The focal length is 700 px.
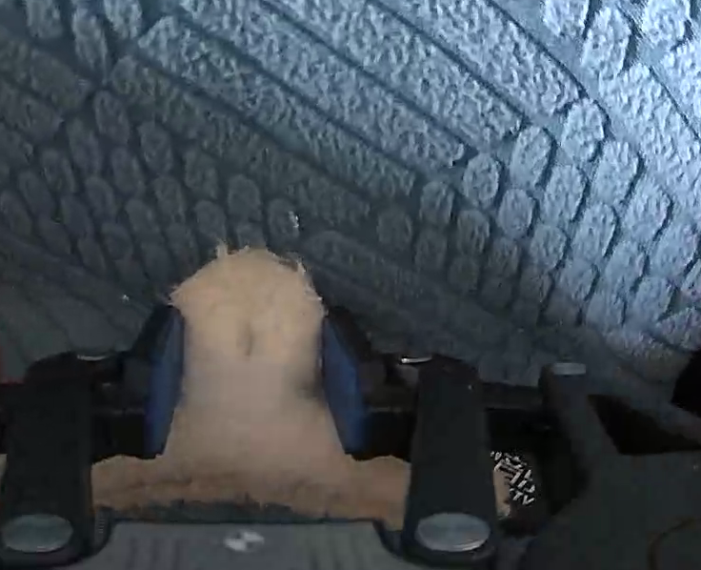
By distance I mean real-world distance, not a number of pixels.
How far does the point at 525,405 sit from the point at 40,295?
0.142 m

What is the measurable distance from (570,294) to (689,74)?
2.37 inches

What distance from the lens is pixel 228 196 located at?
144 mm

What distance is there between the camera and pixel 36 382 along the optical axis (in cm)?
8.3

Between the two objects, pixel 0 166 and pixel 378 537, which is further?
pixel 0 166

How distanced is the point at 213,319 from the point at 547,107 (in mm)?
70

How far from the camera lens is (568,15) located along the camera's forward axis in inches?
3.94

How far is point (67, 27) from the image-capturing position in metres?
0.112

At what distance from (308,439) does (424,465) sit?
4.8 cm

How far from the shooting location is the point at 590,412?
0.084 metres

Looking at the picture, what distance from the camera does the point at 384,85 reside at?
0.117 m

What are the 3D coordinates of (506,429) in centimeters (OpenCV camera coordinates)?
(2.1, 2.0, 9.3)

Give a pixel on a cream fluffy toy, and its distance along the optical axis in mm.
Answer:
(245, 334), 125 mm

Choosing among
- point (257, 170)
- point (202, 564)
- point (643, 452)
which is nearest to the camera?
point (202, 564)

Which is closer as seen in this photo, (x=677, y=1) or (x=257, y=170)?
(x=677, y=1)

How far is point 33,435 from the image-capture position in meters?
0.072

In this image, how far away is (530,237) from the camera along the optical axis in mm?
142

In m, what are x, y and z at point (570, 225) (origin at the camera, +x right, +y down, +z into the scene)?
(0.044, -0.011, 0.136)
